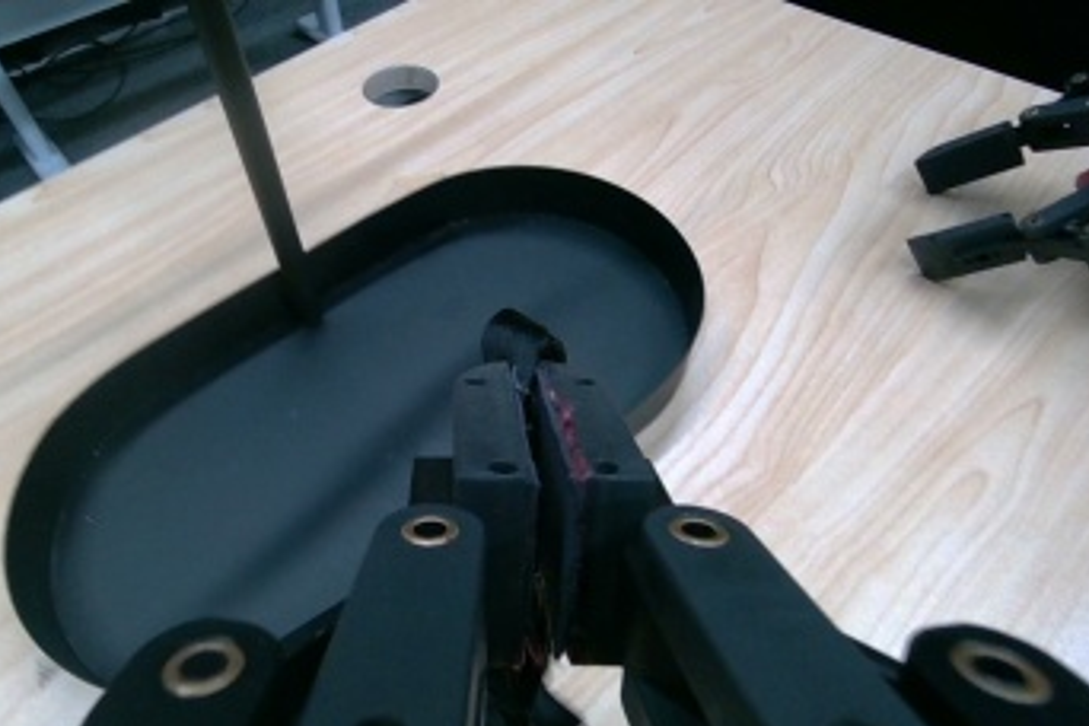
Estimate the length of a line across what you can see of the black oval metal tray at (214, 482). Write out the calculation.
Physical span ≈ 30.0 cm
Edges: (16, 609), (667, 221)
Span in the image = √((667 − 16)² + (609 − 221)²) = 758 px
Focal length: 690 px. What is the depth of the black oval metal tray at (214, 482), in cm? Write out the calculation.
Depth = focal length × physical span / span in the image = 690 × 30.0 / 758 = 27.3 cm
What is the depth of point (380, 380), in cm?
30.5
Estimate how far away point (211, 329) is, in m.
0.300
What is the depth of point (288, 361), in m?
0.313
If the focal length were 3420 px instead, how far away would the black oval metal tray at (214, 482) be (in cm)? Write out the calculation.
Depth = focal length × physical span / span in the image = 3420 × 30.0 / 758 = 135.4 cm
